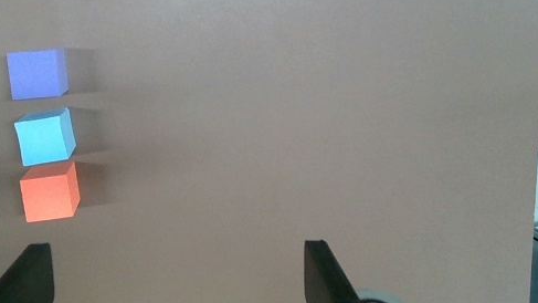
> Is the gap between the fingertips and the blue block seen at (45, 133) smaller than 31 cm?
No.
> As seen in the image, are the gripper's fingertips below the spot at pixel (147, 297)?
No.
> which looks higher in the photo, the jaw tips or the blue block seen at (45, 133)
The blue block seen at (45, 133).
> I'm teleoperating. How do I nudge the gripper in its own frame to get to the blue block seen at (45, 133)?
Left 19.4 cm, down 3.7 cm and forward 38.8 cm.
